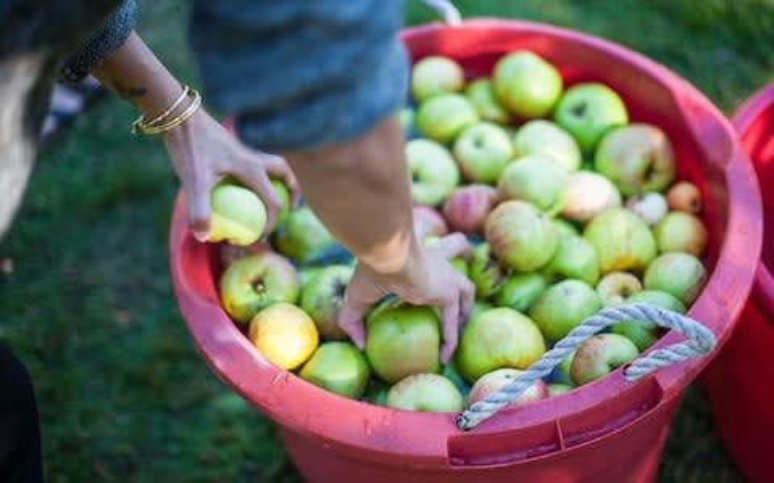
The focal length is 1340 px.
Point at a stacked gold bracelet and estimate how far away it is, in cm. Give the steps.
Pixel: (165, 115)
Endpoints: (133, 132), (200, 95)
Size in the image = √((200 - 133)² + (132 - 95)²) = 77 px
Real size ≈ 6.7 cm
Distance from the camera = focal length × real size / size in the image = 1340 × 6.7 / 77 = 116.6 cm
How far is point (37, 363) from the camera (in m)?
1.482
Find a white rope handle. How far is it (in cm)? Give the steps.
Pixel: (582, 334)
Endpoints: (457, 417), (702, 324)
Size in the image = √((702 - 457)² + (417 - 324)²) = 262 px
Real size ≈ 19.7 cm
Distance from the camera = focal length × real size / size in the image = 1340 × 19.7 / 262 = 100.8 cm
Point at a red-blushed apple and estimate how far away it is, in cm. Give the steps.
Pixel: (499, 343)
Endpoints: (457, 356), (539, 330)
Size in the image = √((539 - 457)² + (356 - 330)²) = 86 px
Real size ≈ 7.5 cm
Distance from the camera = focal length × real size / size in the image = 1340 × 7.5 / 86 = 116.9 cm
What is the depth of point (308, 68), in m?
0.774
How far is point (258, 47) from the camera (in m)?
0.772
